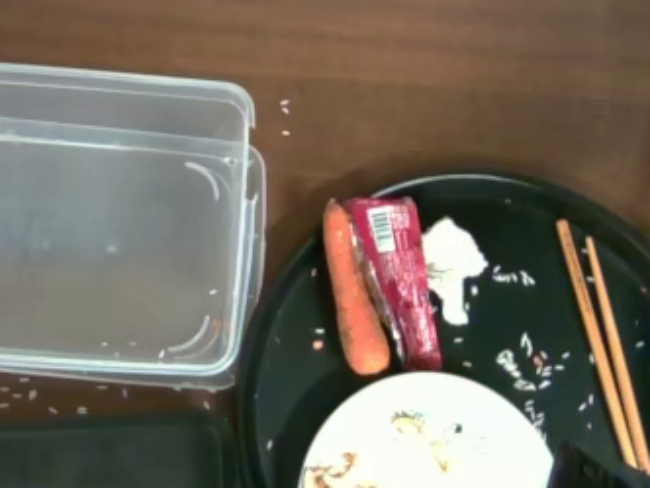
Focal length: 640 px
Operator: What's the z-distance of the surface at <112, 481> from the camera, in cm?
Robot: 42.4 cm.
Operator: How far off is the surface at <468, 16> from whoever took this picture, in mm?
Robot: 570 mm.
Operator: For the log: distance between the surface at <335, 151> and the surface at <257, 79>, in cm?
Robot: 8.9 cm.
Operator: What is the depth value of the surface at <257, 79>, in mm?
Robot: 524 mm.
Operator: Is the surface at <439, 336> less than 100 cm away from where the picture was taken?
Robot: Yes.
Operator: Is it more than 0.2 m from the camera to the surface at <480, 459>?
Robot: Yes.
